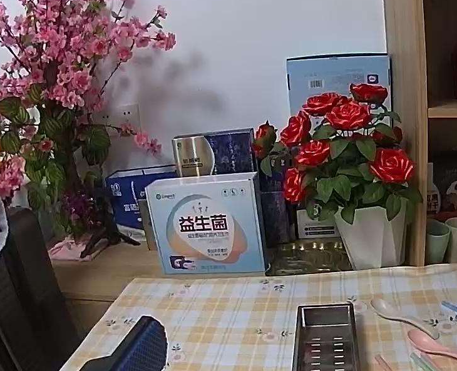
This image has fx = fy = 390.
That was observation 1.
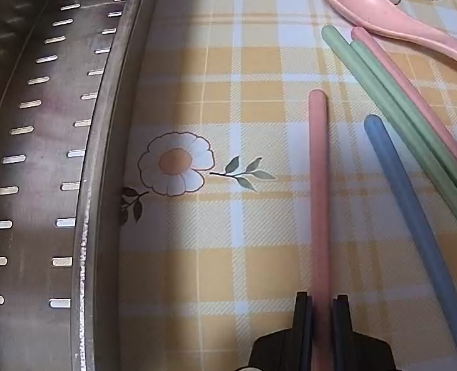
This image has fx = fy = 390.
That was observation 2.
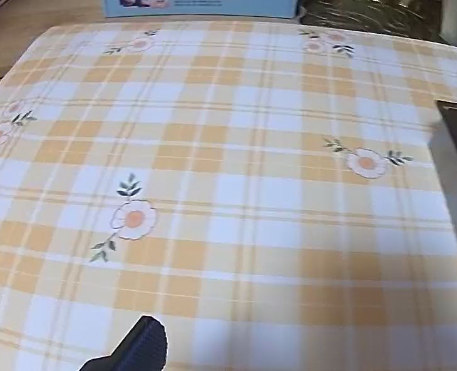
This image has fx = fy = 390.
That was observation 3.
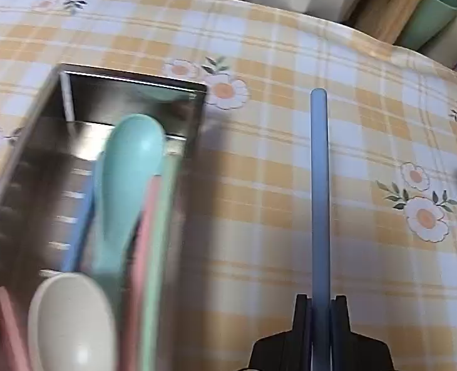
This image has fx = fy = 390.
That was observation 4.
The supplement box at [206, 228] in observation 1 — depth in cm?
Maybe 93.1 cm.

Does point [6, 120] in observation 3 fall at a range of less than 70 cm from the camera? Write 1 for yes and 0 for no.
1

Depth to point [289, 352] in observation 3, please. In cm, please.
The camera is 18.5 cm from point [289, 352] in observation 3.

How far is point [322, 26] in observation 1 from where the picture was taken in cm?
That's 100.3 cm.

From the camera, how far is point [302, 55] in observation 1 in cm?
104.1 cm.

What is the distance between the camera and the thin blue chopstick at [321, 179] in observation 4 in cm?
About 14.8 cm.

